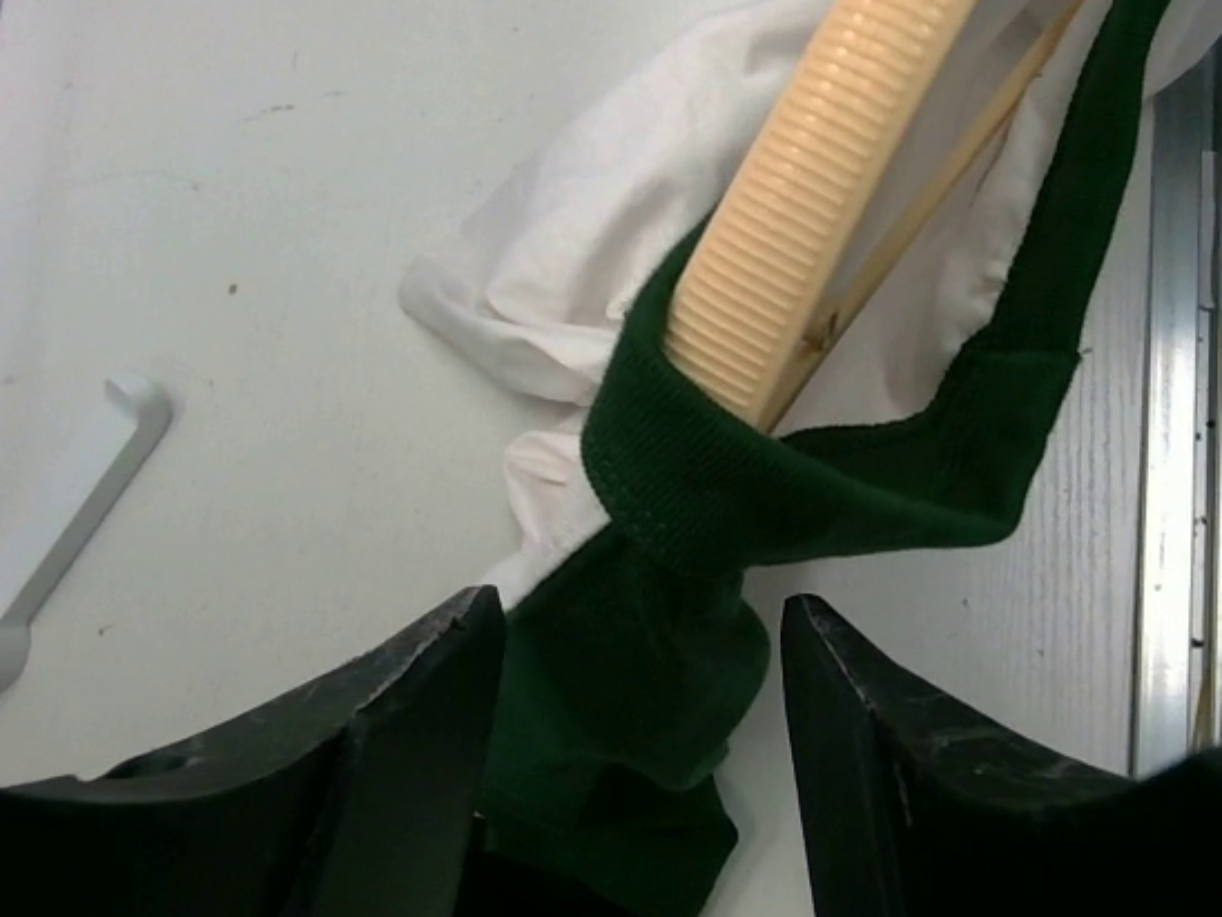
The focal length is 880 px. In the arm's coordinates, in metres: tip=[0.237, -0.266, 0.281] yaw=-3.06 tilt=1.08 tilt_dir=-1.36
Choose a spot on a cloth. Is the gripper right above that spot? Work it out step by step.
Cloth: at (634, 828)
Going straight down, the gripper lands at: (799, 650)
Error right in the picture ≈ -0.064 m
Error up in the picture ≈ -0.074 m
Picture right, in the arm's axes = (cos(yaw), sin(yaw)) = (cos(-3.06), sin(-3.06)) = (-0.997, -0.082)
Picture up, in the arm's axes = (-sin(yaw), cos(yaw)) = (0.082, -0.997)
Move = error right × picture right + error up × picture up = -0.064 × (-0.997, -0.082) + (-0.074) × (0.082, -0.997) = (0.058, 0.079) m
Goal = tip + move = (0.237, -0.266) + (0.058, 0.079) = (0.295, -0.187) m
Distance to move = √(0.058² + 0.079²) = 0.098 m
Lined up (within 0.02 m)? 0.098 ≥ 0.02, so no
